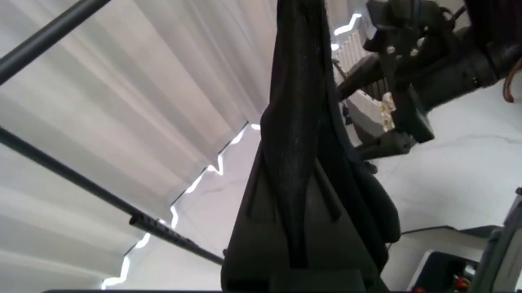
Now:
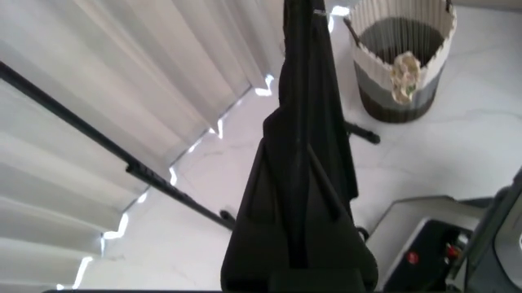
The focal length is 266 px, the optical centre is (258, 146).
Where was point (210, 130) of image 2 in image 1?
[210, 167]
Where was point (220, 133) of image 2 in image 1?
[220, 168]
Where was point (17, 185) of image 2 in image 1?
[17, 237]
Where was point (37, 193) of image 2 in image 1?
[38, 243]
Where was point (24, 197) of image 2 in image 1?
[23, 249]
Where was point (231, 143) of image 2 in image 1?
[230, 179]
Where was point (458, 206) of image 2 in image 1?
[460, 236]
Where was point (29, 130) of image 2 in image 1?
[32, 181]
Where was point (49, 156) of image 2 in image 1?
[50, 205]
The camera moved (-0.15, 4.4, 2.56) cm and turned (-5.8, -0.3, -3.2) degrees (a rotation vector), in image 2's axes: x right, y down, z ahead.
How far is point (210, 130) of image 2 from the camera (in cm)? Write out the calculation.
Match in image 1: (210, 167)
Lens distortion: small
With the camera's turn undone = (210, 167) rotated by (5.8, 0.3, 3.2) degrees = (211, 137)
Shift in y = 137 − 130 = 7 px, too small to triangulate
Depth by eye ≈ 161.4 cm
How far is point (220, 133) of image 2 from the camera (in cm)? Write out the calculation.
Match in image 1: (220, 168)
Lens distortion: small
With the camera's turn undone = (220, 168) rotated by (5.8, 0.3, 3.2) degrees = (221, 139)
Shift in y = 139 − 133 = 6 px, too small to triangulate
Depth by eye ≈ 159.8 cm
